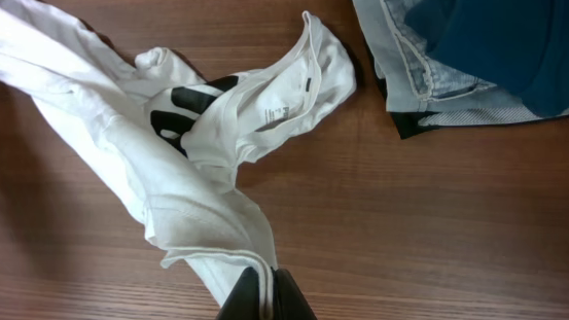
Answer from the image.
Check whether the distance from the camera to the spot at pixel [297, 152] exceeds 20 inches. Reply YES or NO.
NO.
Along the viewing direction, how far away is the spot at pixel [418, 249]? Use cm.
~35.6 centimeters.
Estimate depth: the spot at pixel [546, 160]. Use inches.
~13.4 inches.
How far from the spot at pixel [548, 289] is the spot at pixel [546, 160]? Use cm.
~13.2 centimeters.
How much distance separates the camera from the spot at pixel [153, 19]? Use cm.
~37.1 centimeters.
